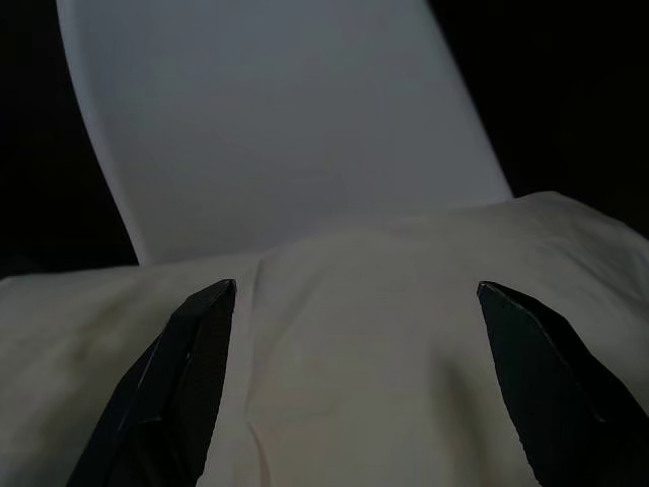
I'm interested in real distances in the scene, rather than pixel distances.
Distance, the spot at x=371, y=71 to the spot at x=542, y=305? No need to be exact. 30 cm
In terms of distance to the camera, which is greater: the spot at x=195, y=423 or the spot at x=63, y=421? the spot at x=63, y=421
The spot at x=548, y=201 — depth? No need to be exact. 33 cm
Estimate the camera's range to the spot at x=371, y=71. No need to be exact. 35 cm
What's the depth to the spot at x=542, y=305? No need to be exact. 9 cm
